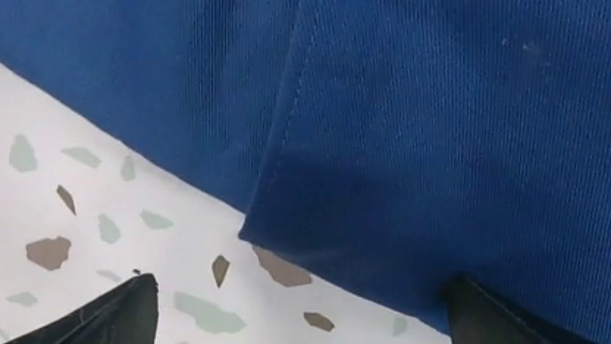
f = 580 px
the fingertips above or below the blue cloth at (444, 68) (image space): below
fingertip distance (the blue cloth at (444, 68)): 6.4 cm
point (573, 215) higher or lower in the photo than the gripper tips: higher
